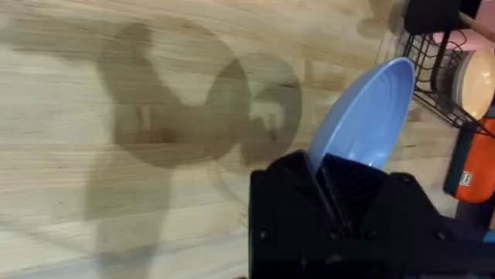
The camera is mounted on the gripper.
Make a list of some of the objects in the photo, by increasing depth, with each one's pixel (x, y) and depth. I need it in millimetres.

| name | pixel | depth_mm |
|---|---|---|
| black wire dish rack | [436, 65] | 497 |
| beige bowl | [476, 91] | 712 |

